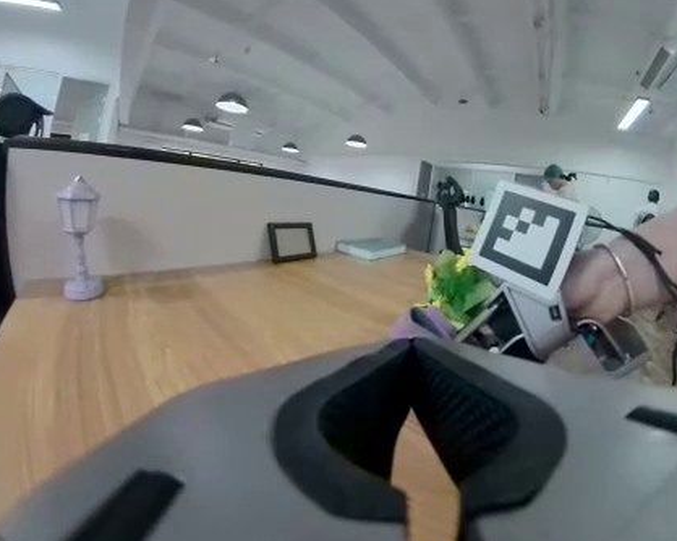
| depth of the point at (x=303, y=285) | 2 feet |
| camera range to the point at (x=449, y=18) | 6 feet |
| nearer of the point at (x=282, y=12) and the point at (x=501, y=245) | the point at (x=501, y=245) |
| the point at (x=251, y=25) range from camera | 9 feet |
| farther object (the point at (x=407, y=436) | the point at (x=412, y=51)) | the point at (x=412, y=51) |
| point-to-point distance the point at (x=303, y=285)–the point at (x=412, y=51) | 15 feet |
